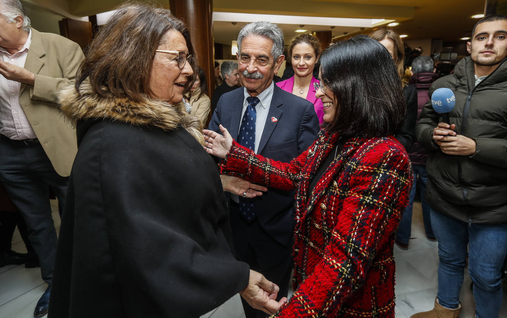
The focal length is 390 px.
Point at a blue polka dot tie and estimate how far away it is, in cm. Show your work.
Position in the image: (249, 144)
Endpoints: (247, 221), (249, 97)
Apparent size = √((249 − 247)² + (221 − 97)²) = 124 px
True size ≈ 51.1 cm
Depth = focal length × true size ÷ apparent size = 390 × 51.1 ÷ 124 = 160.7 cm
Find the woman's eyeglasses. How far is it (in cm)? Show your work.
Position in the image: (180, 57)
Endpoints: (155, 50), (191, 62)
Apparent size = √((191 − 155)² + (62 − 50)²) = 38 px
True size ≈ 11.1 cm
Depth = focal length × true size ÷ apparent size = 390 × 11.1 ÷ 38 = 113.9 cm
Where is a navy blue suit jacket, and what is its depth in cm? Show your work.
Position in the image: (275, 149)
Endpoints: (275, 86), (288, 246)
Apparent size = √((288 − 275)² + (246 − 86)²) = 161 px
True size ≈ 65.2 cm
Depth = focal length × true size ÷ apparent size = 390 × 65.2 ÷ 161 = 157.9 cm
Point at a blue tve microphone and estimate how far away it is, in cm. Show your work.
Position in the image: (443, 102)
Endpoints: (441, 88), (447, 123)
Apparent size = √((447 − 441)² + (123 − 88)²) = 36 px
True size ≈ 13.4 cm
Depth = focal length × true size ÷ apparent size = 390 × 13.4 ÷ 36 = 145.2 cm
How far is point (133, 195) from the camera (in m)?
0.959
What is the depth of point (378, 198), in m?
0.994
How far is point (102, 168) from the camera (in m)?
0.964
